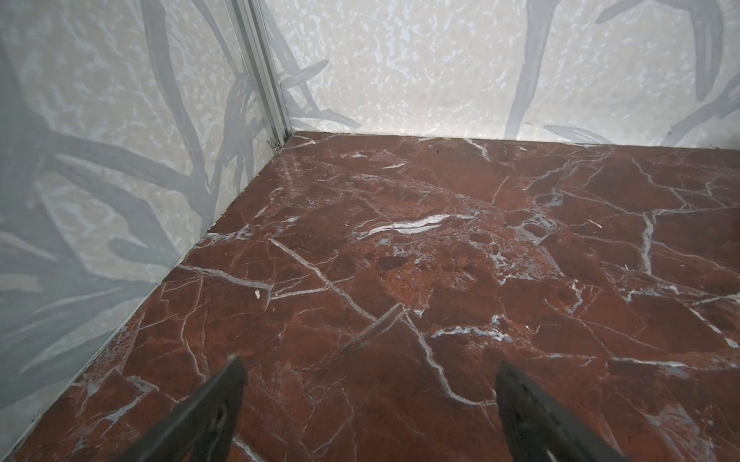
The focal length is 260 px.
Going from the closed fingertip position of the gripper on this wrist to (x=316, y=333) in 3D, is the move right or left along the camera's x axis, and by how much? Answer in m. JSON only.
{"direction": "left", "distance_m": 0.039}

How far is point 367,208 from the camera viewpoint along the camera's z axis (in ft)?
0.965

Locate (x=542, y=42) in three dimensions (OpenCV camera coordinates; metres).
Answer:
(0.221, -0.223, 0.329)

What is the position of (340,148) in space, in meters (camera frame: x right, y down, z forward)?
(-0.042, -0.116, 0.393)

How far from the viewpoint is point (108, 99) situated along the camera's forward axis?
24.2 centimetres

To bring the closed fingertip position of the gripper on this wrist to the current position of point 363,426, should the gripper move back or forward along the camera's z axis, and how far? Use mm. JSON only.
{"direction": "forward", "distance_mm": 63}

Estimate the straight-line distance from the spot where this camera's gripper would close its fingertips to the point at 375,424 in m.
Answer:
0.086

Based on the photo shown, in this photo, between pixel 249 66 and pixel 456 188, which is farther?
pixel 249 66

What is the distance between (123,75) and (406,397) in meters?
0.367

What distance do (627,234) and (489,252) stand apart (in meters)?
0.132

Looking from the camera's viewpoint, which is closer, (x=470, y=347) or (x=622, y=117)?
(x=470, y=347)

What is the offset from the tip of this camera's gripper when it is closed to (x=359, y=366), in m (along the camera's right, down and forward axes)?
(-0.006, 0.038, 0.086)

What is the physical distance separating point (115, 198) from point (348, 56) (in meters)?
0.335

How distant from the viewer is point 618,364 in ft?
0.557

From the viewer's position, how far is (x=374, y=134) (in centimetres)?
41.4

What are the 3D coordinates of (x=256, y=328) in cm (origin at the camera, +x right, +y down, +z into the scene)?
(-8.9, 7.3, 20.5)

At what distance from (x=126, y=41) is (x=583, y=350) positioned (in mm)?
461

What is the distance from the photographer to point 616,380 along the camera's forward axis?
163 mm

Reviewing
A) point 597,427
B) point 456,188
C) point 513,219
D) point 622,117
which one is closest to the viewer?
point 597,427

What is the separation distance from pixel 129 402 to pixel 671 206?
0.492m

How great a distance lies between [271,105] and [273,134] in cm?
4.8

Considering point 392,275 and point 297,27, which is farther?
point 297,27

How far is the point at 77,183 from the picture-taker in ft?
0.750

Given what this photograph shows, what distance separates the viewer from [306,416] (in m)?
0.162

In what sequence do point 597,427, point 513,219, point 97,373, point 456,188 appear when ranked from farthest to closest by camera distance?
point 456,188 → point 513,219 → point 97,373 → point 597,427

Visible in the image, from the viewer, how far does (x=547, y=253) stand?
0.765 feet

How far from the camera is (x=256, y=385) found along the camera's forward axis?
6.93 inches
